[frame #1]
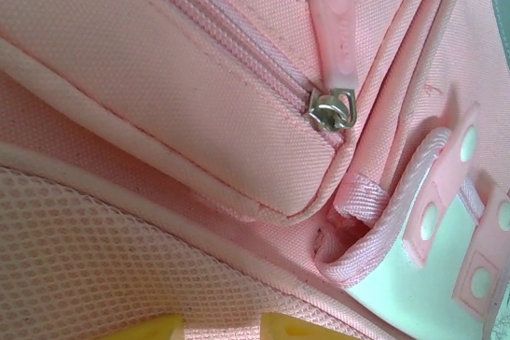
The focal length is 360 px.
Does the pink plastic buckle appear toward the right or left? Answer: Right
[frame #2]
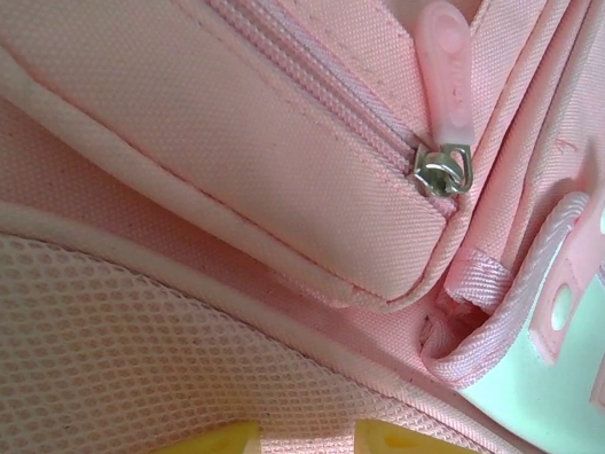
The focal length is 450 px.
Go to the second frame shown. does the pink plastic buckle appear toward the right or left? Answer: Right
